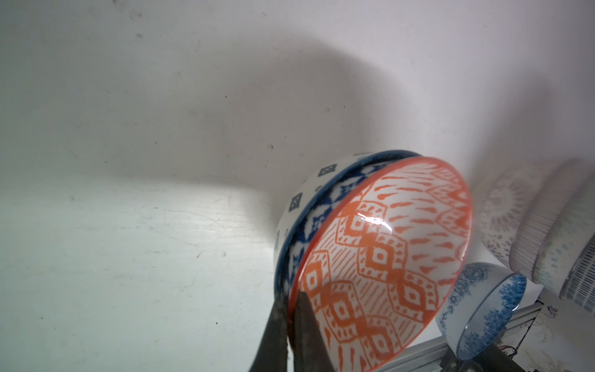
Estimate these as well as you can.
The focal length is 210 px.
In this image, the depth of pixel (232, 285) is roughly 6 inches.
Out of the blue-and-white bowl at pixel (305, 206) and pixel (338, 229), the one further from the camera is pixel (338, 229).
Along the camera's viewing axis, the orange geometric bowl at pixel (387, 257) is 6 inches out.
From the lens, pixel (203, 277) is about 6 inches away.
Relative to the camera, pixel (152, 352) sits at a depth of 6 inches.
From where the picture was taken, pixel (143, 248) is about 5 inches away.
